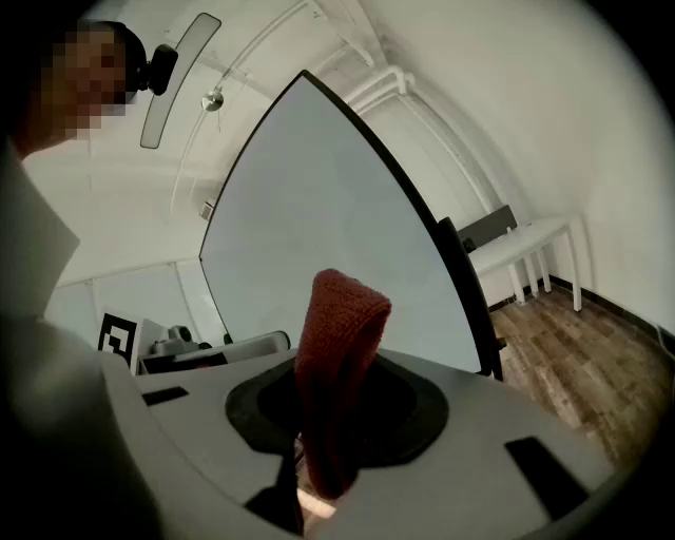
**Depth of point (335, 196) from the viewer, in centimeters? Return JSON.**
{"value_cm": 32.1}

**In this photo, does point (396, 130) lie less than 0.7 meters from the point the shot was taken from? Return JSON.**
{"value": false}

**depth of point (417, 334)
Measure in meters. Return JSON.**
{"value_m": 0.302}

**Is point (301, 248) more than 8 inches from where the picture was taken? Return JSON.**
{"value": true}

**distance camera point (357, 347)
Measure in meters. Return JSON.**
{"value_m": 0.076}

